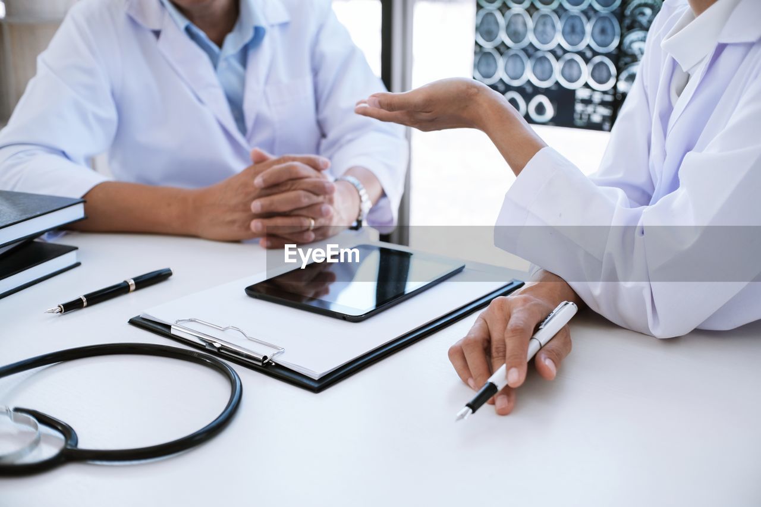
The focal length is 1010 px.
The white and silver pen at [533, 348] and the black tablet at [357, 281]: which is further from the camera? black tablet
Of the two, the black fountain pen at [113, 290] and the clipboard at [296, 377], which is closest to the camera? clipboard
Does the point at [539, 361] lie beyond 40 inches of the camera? No.
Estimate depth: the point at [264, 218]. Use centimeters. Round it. 125
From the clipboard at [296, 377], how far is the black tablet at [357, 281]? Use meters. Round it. 0.22
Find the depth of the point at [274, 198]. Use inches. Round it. 49
